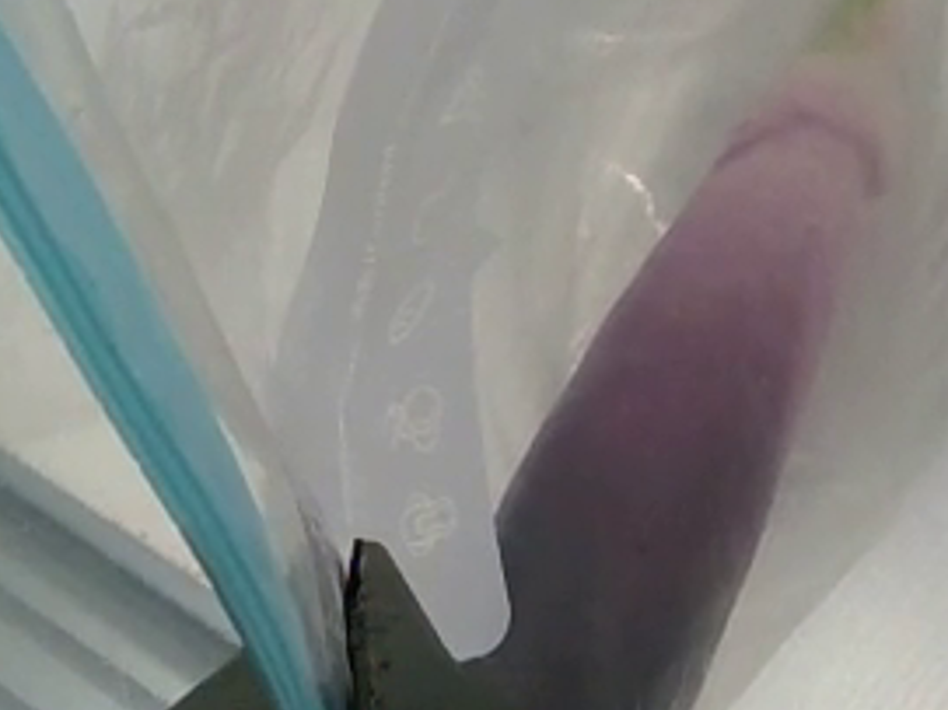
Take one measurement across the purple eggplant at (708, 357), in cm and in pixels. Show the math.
Actual size ≈ 4.6 cm
Opposite edges: (610, 318), (802, 396)
Size in the image = √((802 − 610)² + (396 − 318)²) = 207 px
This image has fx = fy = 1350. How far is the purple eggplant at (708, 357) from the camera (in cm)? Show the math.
Depth = focal length × actual size / size in the image = 1350 × 4.6 / 207 = 30.0 cm
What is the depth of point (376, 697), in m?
0.106
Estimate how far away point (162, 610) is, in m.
0.393
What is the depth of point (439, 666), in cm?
11.6
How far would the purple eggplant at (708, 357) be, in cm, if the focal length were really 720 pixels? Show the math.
Depth = focal length × actual size / size in the image = 720 × 4.6 / 207 = 16.0 cm
